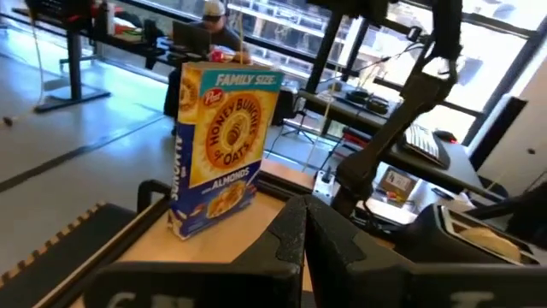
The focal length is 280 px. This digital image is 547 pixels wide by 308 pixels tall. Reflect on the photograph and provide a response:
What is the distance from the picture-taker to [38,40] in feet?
10.608

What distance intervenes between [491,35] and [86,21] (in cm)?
394.2

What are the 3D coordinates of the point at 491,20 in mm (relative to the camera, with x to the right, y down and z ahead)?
(2362, -1505, 3006)

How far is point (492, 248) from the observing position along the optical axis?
0.455 metres

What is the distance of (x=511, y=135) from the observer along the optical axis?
114.01 inches

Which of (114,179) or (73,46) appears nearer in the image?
(114,179)

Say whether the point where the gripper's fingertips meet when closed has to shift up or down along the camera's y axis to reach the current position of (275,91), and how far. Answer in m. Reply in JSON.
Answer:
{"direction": "up", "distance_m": 0.147}

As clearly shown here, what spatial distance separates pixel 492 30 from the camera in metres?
3.033

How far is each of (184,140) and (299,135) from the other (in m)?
3.219

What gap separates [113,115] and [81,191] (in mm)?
1188

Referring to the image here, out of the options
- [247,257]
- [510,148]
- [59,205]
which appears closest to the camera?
[247,257]

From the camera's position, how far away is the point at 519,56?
9.884 ft

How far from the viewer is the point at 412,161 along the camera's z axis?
1.058m

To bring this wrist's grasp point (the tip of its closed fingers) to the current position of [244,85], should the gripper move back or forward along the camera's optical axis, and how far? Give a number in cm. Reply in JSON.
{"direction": "forward", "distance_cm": 35.2}

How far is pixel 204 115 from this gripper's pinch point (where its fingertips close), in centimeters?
34.4

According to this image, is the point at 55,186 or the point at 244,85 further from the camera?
the point at 55,186

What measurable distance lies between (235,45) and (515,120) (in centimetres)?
296.4

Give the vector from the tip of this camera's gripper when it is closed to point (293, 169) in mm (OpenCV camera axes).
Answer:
(44, 20, 748)

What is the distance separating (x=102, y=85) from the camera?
10.378ft

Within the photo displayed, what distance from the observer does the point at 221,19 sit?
248.4 cm

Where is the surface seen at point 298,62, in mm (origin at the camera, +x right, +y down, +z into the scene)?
(278, -1155, 3390)

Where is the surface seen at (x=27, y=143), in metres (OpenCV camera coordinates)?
(-1.785, -0.100, 1.967)

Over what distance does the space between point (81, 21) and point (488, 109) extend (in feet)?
13.602

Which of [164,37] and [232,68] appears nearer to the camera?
[232,68]

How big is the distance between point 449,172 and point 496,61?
9.911 ft

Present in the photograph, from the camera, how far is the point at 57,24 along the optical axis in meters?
1.970

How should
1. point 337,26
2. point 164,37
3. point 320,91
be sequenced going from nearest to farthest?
point 337,26 → point 320,91 → point 164,37
